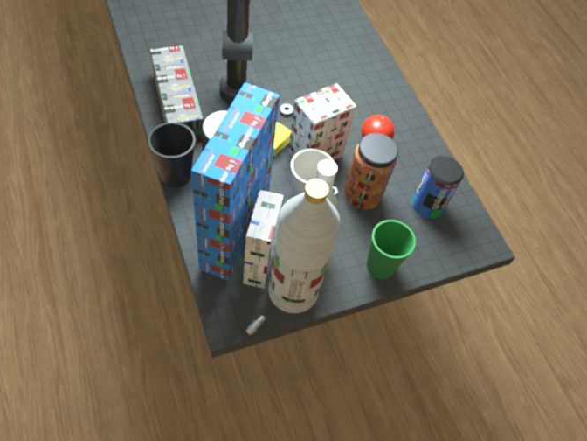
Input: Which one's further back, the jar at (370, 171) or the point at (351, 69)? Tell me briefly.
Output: The point at (351, 69) is further away.
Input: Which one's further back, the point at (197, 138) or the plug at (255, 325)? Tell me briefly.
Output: The point at (197, 138) is further away.
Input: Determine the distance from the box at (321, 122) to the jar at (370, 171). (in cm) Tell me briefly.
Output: Just about 12.7 cm.
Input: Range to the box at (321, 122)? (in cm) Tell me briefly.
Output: Somewhere near 104.5 cm.
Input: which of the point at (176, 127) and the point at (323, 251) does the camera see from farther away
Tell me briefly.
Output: the point at (176, 127)
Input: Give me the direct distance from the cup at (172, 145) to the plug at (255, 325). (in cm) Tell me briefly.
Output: Best guess: 37.9 cm.
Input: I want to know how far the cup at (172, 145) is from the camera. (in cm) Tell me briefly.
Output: It's 109.8 cm away.
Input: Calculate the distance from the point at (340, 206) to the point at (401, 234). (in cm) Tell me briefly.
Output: I'd say 15.8 cm.
